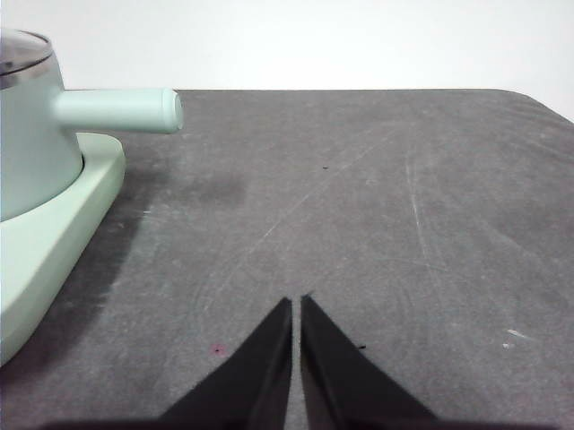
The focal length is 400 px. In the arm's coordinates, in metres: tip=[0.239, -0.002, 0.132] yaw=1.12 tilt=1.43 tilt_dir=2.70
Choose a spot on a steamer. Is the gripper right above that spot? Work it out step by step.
Steamer: at (31, 134)
Spot straight below the gripper: below the image
Offset right in the image ≈ -0.171 m
Offset up in the image ≈ 0.160 m
Image right, in the arm's axes = (cos(yaw), sin(yaw)) = (cos(1.12), sin(1.12)) = (0.436, 0.900)
Image up, in the arm's axes = (-sin(yaw), cos(yaw)) = (-0.900, 0.436)
Move = offset right * image right + offset up * image up = -0.171 * (0.436, 0.900) + 0.160 * (-0.900, 0.436) = (-0.219, -0.084) m
New position = tip + move = (0.239, -0.002) + (-0.219, -0.084) = (0.020, -0.086) m
Length of the move = sqrt((-0.219)^2 + (-0.084)^2) = 0.235 m
Lined up (within 0.02 m)? 0.235 >= 0.02, so no
